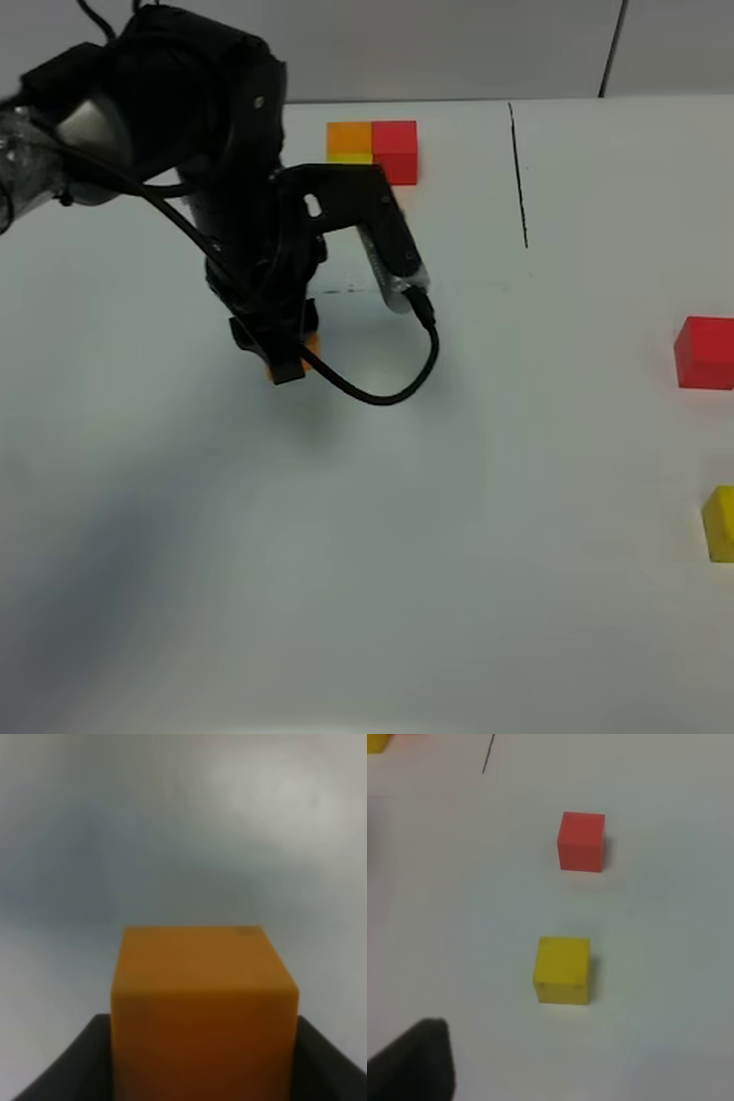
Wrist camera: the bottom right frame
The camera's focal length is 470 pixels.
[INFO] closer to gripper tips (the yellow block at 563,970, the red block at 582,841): yellow block
